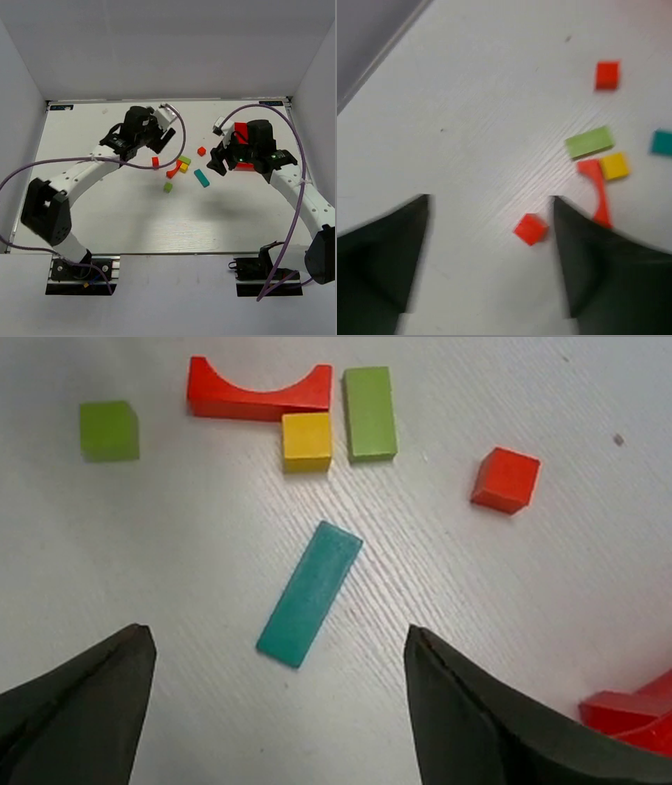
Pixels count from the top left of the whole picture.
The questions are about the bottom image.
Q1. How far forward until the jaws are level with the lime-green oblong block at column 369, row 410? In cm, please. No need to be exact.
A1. Approximately 19 centimeters.

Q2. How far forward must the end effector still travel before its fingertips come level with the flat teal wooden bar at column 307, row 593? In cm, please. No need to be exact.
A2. 11 centimeters from the fingertips.

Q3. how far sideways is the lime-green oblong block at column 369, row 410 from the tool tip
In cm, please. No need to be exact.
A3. 4 centimeters to the right, roughly.

